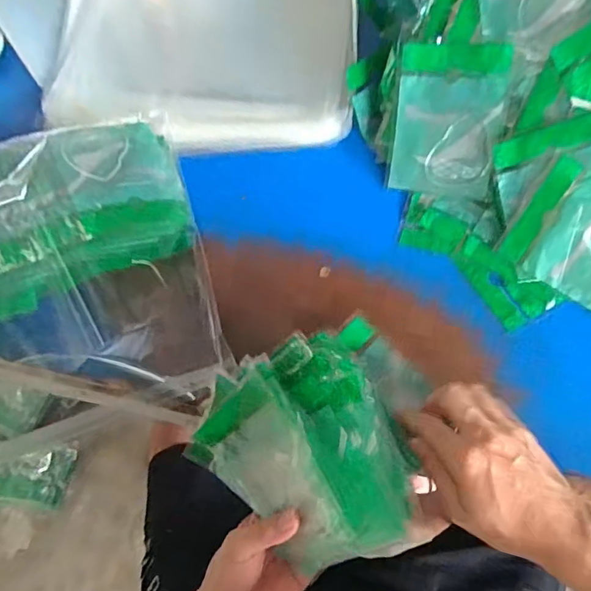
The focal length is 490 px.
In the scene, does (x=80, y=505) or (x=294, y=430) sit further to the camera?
(x=80, y=505)

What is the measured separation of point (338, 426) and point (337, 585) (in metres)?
0.26

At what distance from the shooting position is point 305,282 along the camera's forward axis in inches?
18.90

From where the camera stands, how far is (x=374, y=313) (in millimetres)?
454

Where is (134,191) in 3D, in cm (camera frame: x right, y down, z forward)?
(-14.6, -9.0, 49.4)

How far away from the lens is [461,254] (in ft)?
1.56

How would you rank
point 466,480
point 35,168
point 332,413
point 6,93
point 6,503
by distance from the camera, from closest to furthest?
point 466,480, point 332,413, point 35,168, point 6,93, point 6,503

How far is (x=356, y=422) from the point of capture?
14.29 inches

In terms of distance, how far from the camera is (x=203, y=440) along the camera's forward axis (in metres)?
0.41

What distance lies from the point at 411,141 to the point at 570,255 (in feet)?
0.63

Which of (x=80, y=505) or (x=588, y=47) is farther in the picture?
(x=80, y=505)

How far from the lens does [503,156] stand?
1.523 ft

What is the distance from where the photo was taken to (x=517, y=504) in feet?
0.98

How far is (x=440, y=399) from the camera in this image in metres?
0.36

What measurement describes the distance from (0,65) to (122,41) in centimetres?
18.1

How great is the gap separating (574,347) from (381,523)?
24.2cm

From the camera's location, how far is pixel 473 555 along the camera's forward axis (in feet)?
1.73

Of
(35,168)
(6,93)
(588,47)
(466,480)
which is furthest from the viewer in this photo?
(6,93)

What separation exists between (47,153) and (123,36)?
1.209 feet

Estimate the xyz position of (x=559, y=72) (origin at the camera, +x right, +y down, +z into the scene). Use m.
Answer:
(0.235, -0.191, 0.442)

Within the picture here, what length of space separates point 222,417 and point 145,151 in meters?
0.29

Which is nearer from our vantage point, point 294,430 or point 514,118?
point 294,430

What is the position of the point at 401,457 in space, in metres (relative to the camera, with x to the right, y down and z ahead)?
(0.085, 0.131, 0.367)
